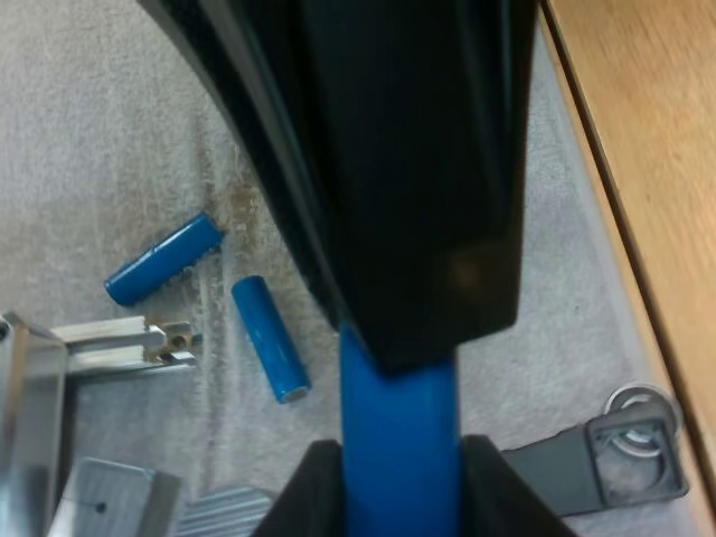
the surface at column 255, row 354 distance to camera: 35 centimetres
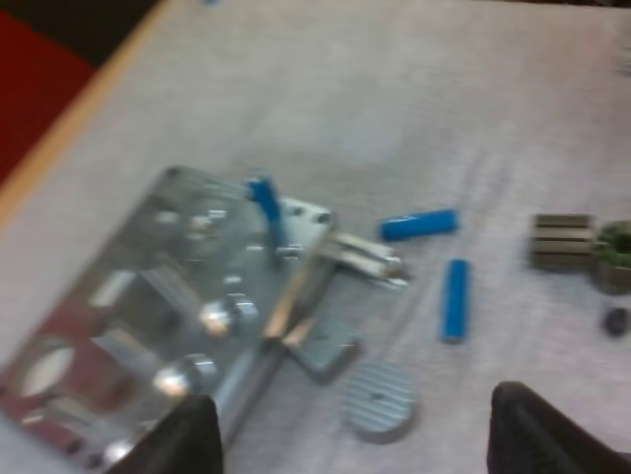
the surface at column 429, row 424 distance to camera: 42 centimetres
